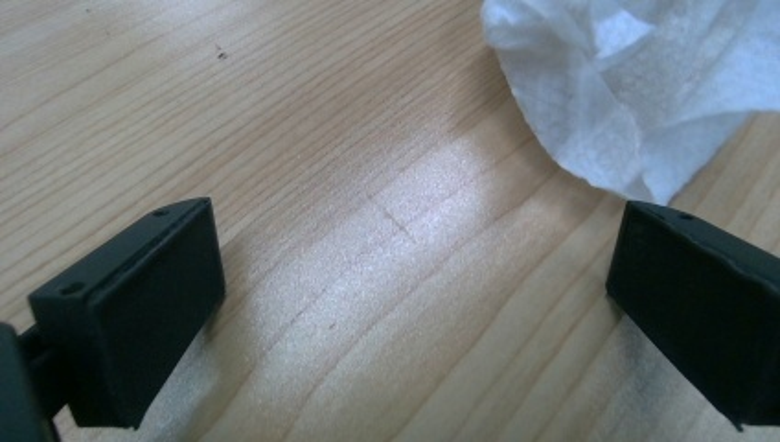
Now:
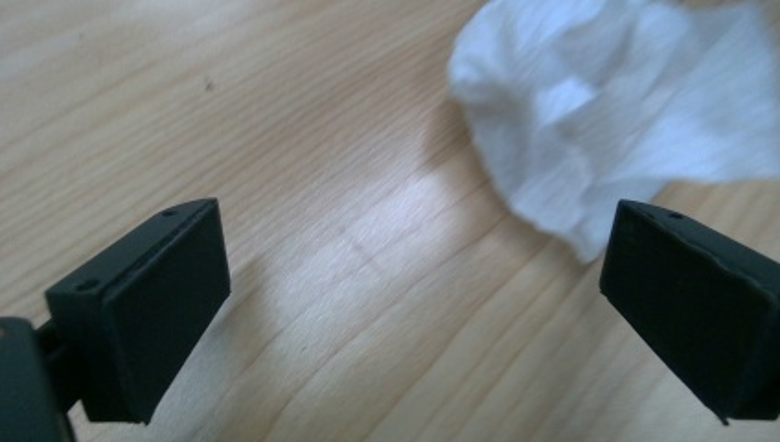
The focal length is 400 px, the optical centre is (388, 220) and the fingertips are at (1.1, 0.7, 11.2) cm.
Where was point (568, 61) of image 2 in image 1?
[618, 1]
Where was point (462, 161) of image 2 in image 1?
[498, 121]
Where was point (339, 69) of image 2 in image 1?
[359, 33]
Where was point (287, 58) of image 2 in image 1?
[304, 23]
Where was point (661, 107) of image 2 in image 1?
[730, 39]
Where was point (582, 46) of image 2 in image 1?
out of view
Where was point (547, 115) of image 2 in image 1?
[599, 52]
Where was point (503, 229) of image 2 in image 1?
[547, 191]
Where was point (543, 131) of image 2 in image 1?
[594, 74]
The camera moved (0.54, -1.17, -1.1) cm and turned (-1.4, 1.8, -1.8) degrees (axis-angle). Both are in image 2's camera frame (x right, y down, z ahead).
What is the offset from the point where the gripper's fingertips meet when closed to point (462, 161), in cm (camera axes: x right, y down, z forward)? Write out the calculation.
In image 1: (498, 121)
Lens distortion: small
With the camera's turn undone = (498, 121) rotated by (1.4, -1.8, 1.8) degrees = (488, 115)
Shift in y = 115 - 161 = -46 px
Pixels from centre = 115 - 220 = -105 px
Depth = (focal length × move down - pixels from centre × move ahead) / shift = (400 × (-1.17) - (-105) × (-1.1)) / (-46) = (-468 - 115.5) / (-46) = -583.5 / (-46) = 12.7 cm
Right of the camera = (x - centre x) × depth / focal length = (462 - 388) × 12.7 / 400 = 2.3 cm
Down from the camera = (y - centre y) × depth / focal length = (161 - 220) × 12.7 / 400 = -1.9 cm
Offset = (right, down, depth) - fingertips = (2.3, -1.9, 12.7) - (1.1, 0.7, 11.2) = (1.2, -2.6, 1.5) cm
Between the fingers? no
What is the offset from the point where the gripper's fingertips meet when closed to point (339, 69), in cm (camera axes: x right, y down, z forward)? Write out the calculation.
In image 1: (359, 33)
Lens distortion: small
With the camera's turn undone = (359, 33) rotated by (1.4, -1.8, 1.8) degrees = (352, 19)
Shift in y = 19 - 69 = -50 px
Pixels from centre = 19 - 220 = -201 px
Depth = (focal length × move down - pixels from centre × move ahead) / shift = (400 × (-1.17) - (-201) × (-1.1)) / (-50) = (-468 - 221.1) / (-50) = -689.1 / (-50) = 13.8 cm
Right of the camera = (x - centre x) × depth / focal length = (339 - 388) × 13.8 / 400 = -1.7 cm
Down from the camera = (y - centre y) × depth / focal length = (69 - 220) × 13.8 / 400 = -5.2 cm
Offset = (right, down, depth) - fingertips = (-1.7, -5.2, 13.8) - (1.1, 0.7, 11.2) = (-2.8, -5.9, 2.6) cm
Between the fingers? no
